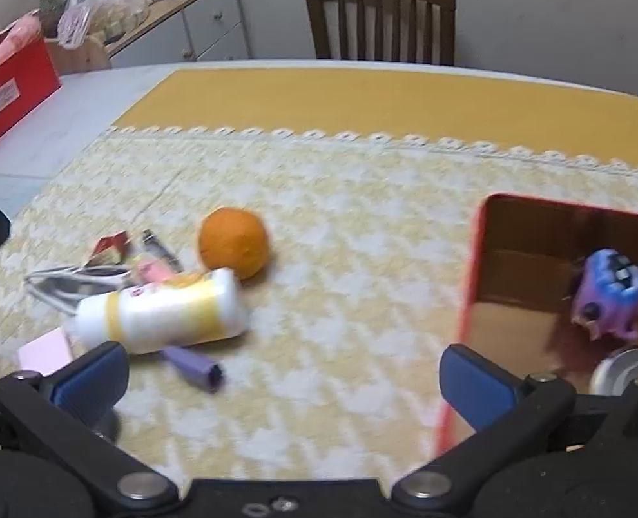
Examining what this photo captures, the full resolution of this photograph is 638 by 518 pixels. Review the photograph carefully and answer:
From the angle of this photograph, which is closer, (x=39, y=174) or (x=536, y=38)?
(x=39, y=174)

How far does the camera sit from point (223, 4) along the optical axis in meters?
1.14

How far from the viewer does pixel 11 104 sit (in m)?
0.65

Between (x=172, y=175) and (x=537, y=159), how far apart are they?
36.4 centimetres

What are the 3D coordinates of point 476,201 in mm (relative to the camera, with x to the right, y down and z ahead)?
(134, -48, 390)

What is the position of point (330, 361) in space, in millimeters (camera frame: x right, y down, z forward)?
(7, 64, 298)

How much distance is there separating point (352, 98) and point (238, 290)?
1.075 feet

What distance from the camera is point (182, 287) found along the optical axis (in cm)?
29.5

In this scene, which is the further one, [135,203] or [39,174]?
[39,174]

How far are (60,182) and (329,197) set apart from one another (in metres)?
0.32

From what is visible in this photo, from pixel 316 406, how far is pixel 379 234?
0.15m

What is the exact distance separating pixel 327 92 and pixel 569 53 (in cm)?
91.5

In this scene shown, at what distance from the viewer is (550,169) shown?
16.13 inches

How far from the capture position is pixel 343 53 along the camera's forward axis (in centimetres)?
124.7

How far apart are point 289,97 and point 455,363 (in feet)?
1.65

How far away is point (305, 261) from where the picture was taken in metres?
0.36

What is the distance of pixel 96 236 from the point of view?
416 mm

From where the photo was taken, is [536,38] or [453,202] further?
[536,38]

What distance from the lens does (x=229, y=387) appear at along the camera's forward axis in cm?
29.1

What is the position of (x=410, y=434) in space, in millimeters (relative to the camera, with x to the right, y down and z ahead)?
(52, 99, 257)

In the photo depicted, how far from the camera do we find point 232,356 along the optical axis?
30.9cm

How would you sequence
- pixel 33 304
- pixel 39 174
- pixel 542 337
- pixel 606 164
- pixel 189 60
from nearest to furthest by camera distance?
pixel 542 337
pixel 33 304
pixel 606 164
pixel 39 174
pixel 189 60

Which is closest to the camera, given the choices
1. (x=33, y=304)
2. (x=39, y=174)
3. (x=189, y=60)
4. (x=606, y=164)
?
(x=33, y=304)
